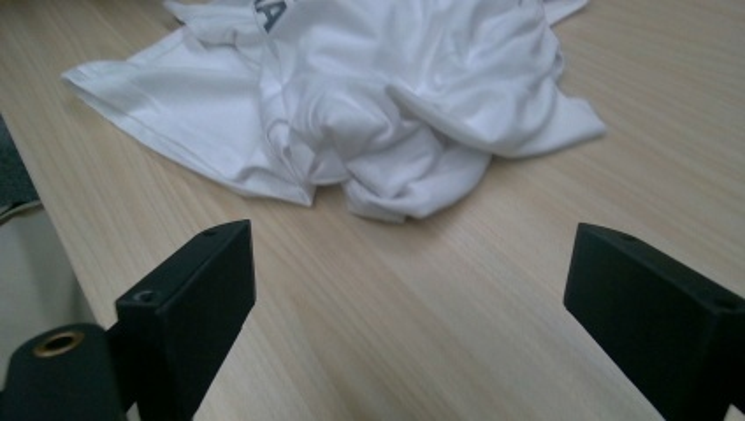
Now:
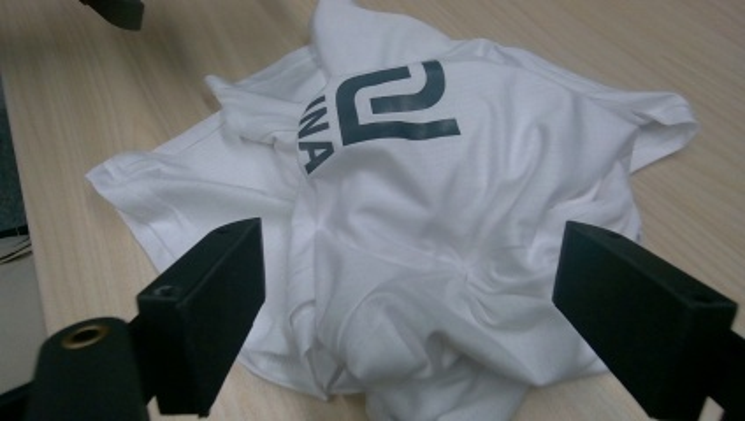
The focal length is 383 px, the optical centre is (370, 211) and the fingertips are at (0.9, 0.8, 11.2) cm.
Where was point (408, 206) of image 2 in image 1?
[357, 41]
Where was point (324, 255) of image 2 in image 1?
[290, 89]
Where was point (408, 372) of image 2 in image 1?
[373, 130]
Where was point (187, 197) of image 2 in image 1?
[160, 83]
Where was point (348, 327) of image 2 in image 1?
[316, 105]
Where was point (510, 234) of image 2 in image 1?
[446, 44]
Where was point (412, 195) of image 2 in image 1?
[359, 32]
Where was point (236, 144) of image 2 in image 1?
[200, 51]
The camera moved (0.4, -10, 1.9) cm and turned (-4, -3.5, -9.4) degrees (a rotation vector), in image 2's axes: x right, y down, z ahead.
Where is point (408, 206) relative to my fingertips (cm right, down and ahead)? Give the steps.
Match in image 1: (357, 41)
Lens distortion: small
Corrected for the turn = (357, 41) rotated by (4, 3.5, 9.4) degrees = (411, 10)
Disparity in y = 10 − 206 = -196 px
Pixels from centre = 10 − 211 = -201 px
Depth = (focal length × move down − pixels from centre × move ahead) / disparity = (383 × (-10) − (-201) × 1.9) / (-196) = (-3830 − (-381.9)) / (-196) = -3448.1 / (-196) = 17.6 cm
Right of the camera = (x − centre x) × depth / focal length = (408 − 370) × 17.6 / 383 = 1.7 cm
Down from the camera = (y − centre y) × depth / focal length = (206 − 211) × 17.6 / 383 = -0.2 cm
Offset = (right, down, depth) − fingertips = (1.7, -0.2, 17.6) − (0.9, 0.8, 11.2) = (0.8, -1.0, 6.4) cm
If I closed now, would that point be between the fingertips? no
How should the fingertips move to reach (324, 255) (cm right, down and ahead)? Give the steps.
Match in image 1: (290, 89)
Lens distortion: small
Corrected for the turn = (290, 89) rotated by (4, 3.5, 9.4) degrees = (336, 50)
Disparity in y = 50 − 255 = -205 px
Pixels from centre = 50 − 211 = -161 px
Depth = (focal length × move down − pixels from centre × move ahead) / disparity = (383 × (-10) − (-161) × 1.9) / (-205) = (-3830 − (-305.9)) / (-205) = -3524.1 / (-205) = 17.2 cm
Right of the camera = (x − centre x) × depth / focal length = (324 − 370) × 17.2 / 383 = -2.1 cm
Down from the camera = (y − centre y) × depth / focal length = (255 − 211) × 17.2 / 383 = 2.0 cm
Offset = (right, down, depth) − fingertips = (-2.1, 2.0, 17.2) − (0.9, 0.8, 11.2) = (-3.0, 1.2, 6.0) cm
If I closed now, would that point be between the fingertips? no
